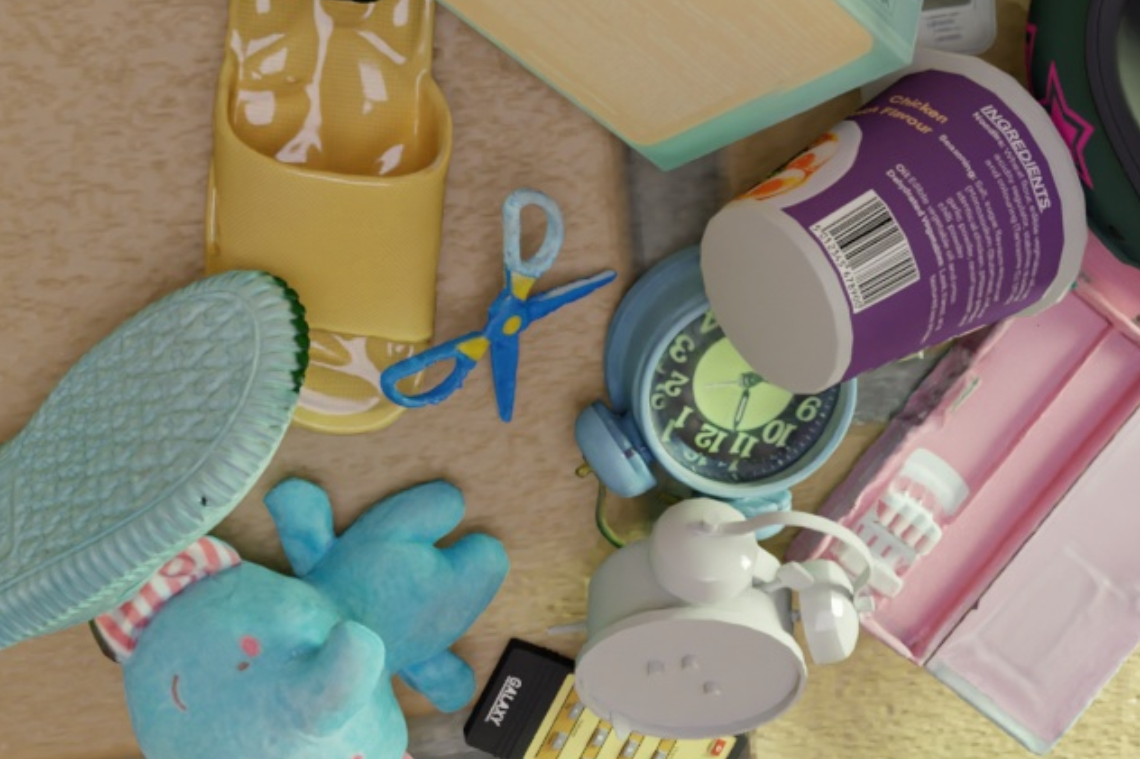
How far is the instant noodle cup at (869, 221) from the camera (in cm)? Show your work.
Opposite edges: (745, 362), (1053, 124)
Physical span ~ 16.1 cm
Span in pixels = sqrt((1053 - 745)**2 + (362 - 124)**2) = 389 px
Focal length ~ 1660 px
Depth = focal length * physical span / span in pixels = 1660 * 16.1 / 389 = 68.7 cm
